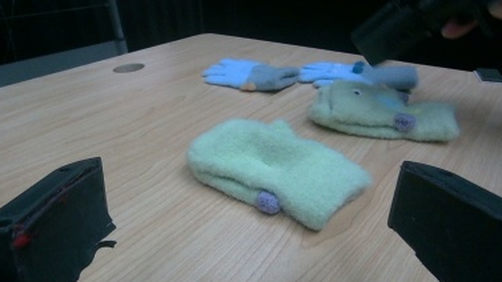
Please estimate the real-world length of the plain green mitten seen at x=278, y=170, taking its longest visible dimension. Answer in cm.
10.7

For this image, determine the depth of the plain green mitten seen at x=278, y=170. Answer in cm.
18.7

